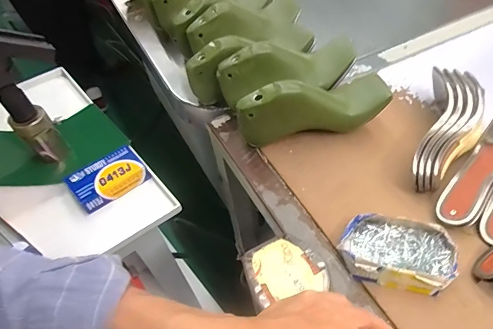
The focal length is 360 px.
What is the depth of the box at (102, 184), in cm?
61.0
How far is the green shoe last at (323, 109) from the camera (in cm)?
52.1
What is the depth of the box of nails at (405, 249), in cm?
43.0
